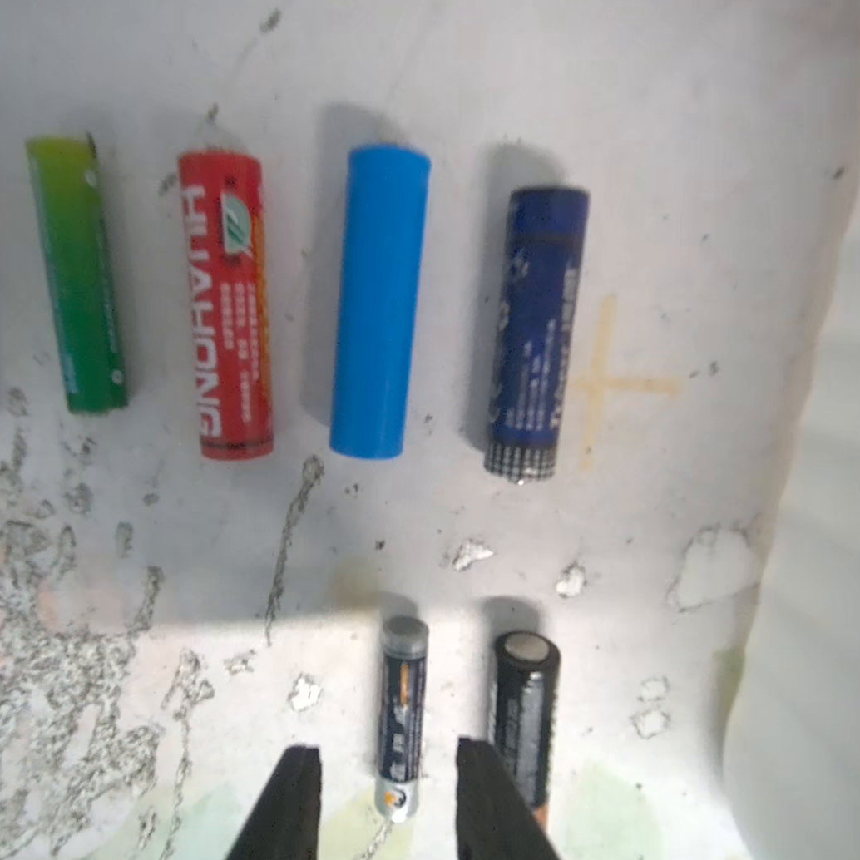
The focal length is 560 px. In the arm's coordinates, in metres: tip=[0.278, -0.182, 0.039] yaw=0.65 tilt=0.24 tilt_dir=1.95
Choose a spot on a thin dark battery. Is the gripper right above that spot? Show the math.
Thin dark battery: pixel (402, 633)
Going straight down, the gripper lands at: (383, 664)
Gap right in the image ~ 0.004 m
Gap up in the image ~ 0.006 m
Image right, in the arm's axes = (cos(yaw), sin(yaw)) = (cos(0.65), sin(0.65)) = (0.796, 0.605)
Image up, in the arm's axes = (-sin(yaw), cos(yaw)) = (-0.605, 0.796)
Move = gap right * image right + gap up * image up = 0.004 * (0.796, 0.605) + 0.006 * (-0.605, 0.796) = (0.000, 0.007) m
New position = tip + move = (0.278, -0.182) + (0.000, 0.007) = (0.278, -0.175) m
Distance to move = sqrt(0.000**2 + 0.007**2) = 0.007 m
Lined up (within 0.02 m)? 0.007 < 0.02, so yes
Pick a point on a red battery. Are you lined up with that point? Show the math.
Red battery: pixel (219, 179)
Going straight down, the gripper lands at: (383, 664)
Gap right in the image ~ -0.025 m
Gap up in the image ~ 0.087 m
Image right, in the arm's axes = (cos(yaw), sin(yaw)) = (cos(0.65), sin(0.65)) = (0.796, 0.605)
Image up, in the arm's axes = (-sin(yaw), cos(yaw)) = (-0.605, 0.796)
Move = gap right * image right + gap up * image up = -0.025 * (0.796, 0.605) + 0.087 * (-0.605, 0.796) = (-0.073, 0.054) m
New position = tip + move = (0.278, -0.182) + (-0.073, 0.054) = (0.205, -0.128) m
Distance to move = sqrt((-0.073)**2 + 0.054**2) = 0.091 m
Lined up (within 0.02 m)? 0.091 >= 0.02, so no
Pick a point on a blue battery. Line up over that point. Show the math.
Blue battery: pixel (546, 220)
Going straight down, the gripper lands at: (383, 664)
Gap right in the image ~ 0.028 m
Gap up in the image ~ 0.081 m
Image right, in the arm's axes = (cos(yaw), sin(yaw)) = (cos(0.65), sin(0.65)) = (0.796, 0.605)
Image up, in the arm's axes = (-sin(yaw), cos(yaw)) = (-0.605, 0.796)
Move = gap right * image right + gap up * image up = 0.028 * (0.796, 0.605) + 0.081 * (-0.605, 0.796) = (-0.027, 0.081) m
New position = tip + move = (0.278, -0.182) + (-0.027, 0.081) = (0.251, -0.101) m
Distance to move = sqrt((-0.027)**2 + 0.081**2) = 0.085 m
Lined up before the move (within 0.02 m)? 0.085 >= 0.02, so no
